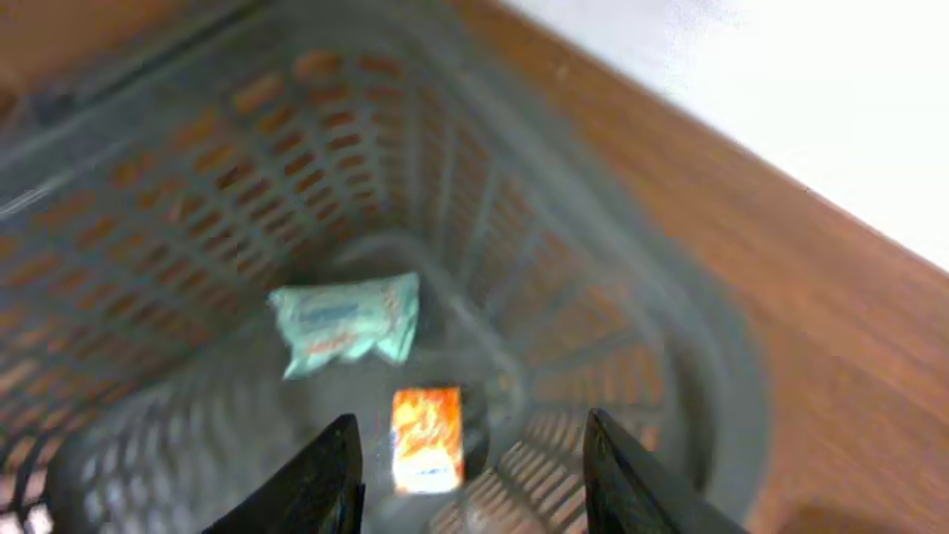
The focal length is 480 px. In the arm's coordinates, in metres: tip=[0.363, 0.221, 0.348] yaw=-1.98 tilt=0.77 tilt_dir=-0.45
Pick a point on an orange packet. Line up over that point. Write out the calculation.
Orange packet: pixel (427, 436)
Where the gripper would land: (458, 429)
Error right in the picture ≈ -0.025 m
Error up in the picture ≈ -0.006 m
Picture right, in the arm's axes = (cos(yaw), sin(yaw)) = (cos(-1.98), sin(-1.98)) = (-0.398, -0.917)
Picture up, in the arm's axes = (-sin(yaw), cos(yaw)) = (0.917, -0.398)
Move = error right × picture right + error up × picture up = -0.025 × (-0.398, -0.917) + (-0.006) × (0.917, -0.398) = (0.004, 0.025) m
Goal = tip + move = (0.363, 0.221) + (0.004, 0.025) = (0.367, 0.246) m
Distance to move = √(0.004² + 0.025²) = 0.025 m
Lined up already (within 0.02 m)? 0.025 ≥ 0.02, so no
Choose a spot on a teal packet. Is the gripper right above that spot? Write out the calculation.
Teal packet: pixel (349, 322)
Where the gripper would land: (458, 429)
Error right in the picture ≈ -0.091 m
Error up in the picture ≈ 0.082 m
Picture right, in the arm's axes = (cos(yaw), sin(yaw)) = (cos(-1.98), sin(-1.98)) = (-0.398, -0.917)
Picture up, in the arm's axes = (-sin(yaw), cos(yaw)) = (0.917, -0.398)
Move = error right × picture right + error up × picture up = -0.091 × (-0.398, -0.917) + 0.082 × (0.917, -0.398) = (0.111, 0.051) m
Goal = tip + move = (0.363, 0.221) + (0.111, 0.051) = (0.474, 0.272) m
Distance to move = √(0.111² + 0.051²) = 0.122 m
Lined up (within 0.02 m)? 0.122 ≥ 0.02, so no
